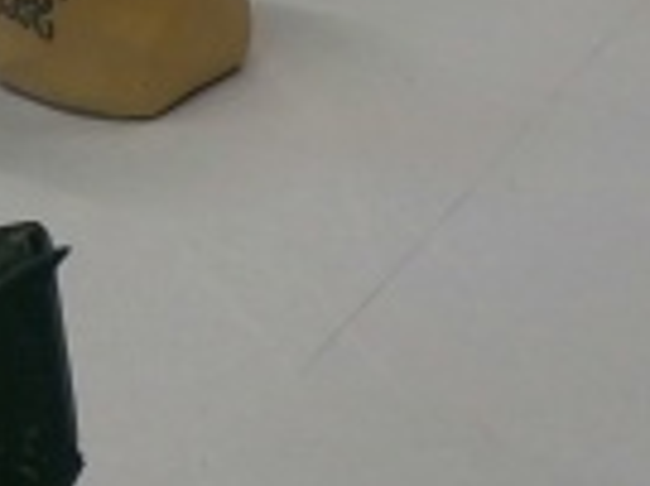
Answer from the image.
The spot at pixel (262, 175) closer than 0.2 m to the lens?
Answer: No.
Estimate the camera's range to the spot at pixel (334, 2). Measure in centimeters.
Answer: About 38.2 cm.
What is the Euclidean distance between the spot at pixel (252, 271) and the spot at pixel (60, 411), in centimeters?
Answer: About 16.0 cm.
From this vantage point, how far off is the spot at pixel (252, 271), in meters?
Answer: About 0.250 m.
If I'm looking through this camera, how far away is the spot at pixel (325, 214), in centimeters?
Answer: About 26.8 cm.
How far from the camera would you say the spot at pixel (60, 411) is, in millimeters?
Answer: About 90 mm.
